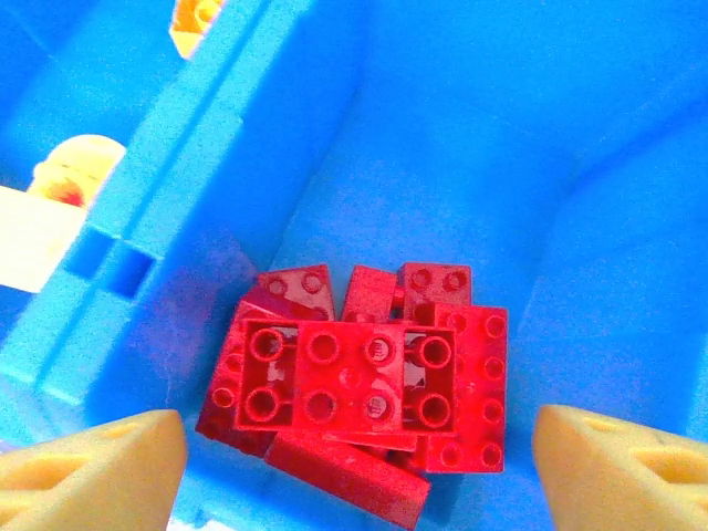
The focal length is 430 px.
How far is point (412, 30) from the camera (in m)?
0.20
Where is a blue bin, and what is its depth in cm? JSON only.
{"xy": [520, 141], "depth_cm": 23.6}
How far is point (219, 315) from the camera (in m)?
0.16
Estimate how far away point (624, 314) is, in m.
0.14
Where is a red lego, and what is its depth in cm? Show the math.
Position in the image: (352, 475)
Edge pixels: (276, 438), (422, 507)
Size in the image = sqrt((422 - 276)^2 + (507 - 438)^2) = 161 px
Physical size: about 6.3 cm
Distance from the camera = focal length * physical size / size in the image = 430 * 6.3 / 161 = 16.8 cm
